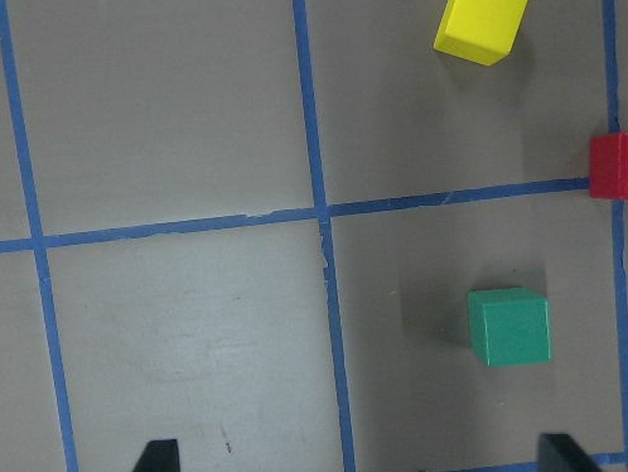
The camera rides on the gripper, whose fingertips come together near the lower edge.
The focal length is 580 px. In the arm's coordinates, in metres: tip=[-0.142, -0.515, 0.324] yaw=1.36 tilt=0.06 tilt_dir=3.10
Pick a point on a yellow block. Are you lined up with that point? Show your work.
Yellow block: at (486, 4)
Going straight down, the gripper lands at: (330, 285)
Gap right in the image ≈ 0.112 m
Gap up in the image ≈ 0.207 m
Image right, in the arm's axes = (cos(yaw), sin(yaw)) = (cos(1.36), sin(1.36)) = (0.209, 0.978)
Image up, in the arm's axes = (-sin(yaw), cos(yaw)) = (-0.978, 0.209)
Move = gap right * image right + gap up * image up = 0.112 * (0.209, 0.978) + 0.207 * (-0.978, 0.209) = (-0.179, 0.153) m
Goal = tip + move = (-0.142, -0.515) + (-0.179, 0.153) = (-0.321, -0.362) m
Distance to move = sqrt((-0.179)^2 + 0.153^2) = 0.235 m
Lined up (within 0.02 m)? 0.235 >= 0.02, so no
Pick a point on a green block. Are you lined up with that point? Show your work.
Green block: at (508, 318)
Going straight down, the gripper lands at: (330, 285)
Gap right in the image ≈ 0.131 m
Gap up in the image ≈ -0.019 m
Image right, in the arm's axes = (cos(yaw), sin(yaw)) = (cos(1.36), sin(1.36)) = (0.209, 0.978)
Image up, in the arm's axes = (-sin(yaw), cos(yaw)) = (-0.978, 0.209)
Move = gap right * image right + gap up * image up = 0.131 * (0.209, 0.978) + (-0.019) * (-0.978, 0.209) = (0.046, 0.124) m
Goal = tip + move = (-0.142, -0.515) + (0.046, 0.124) = (-0.096, -0.391) m
Distance to move = sqrt(0.046^2 + 0.124^2) = 0.132 m
Lined up (within 0.02 m)? 0.132 >= 0.02, so no
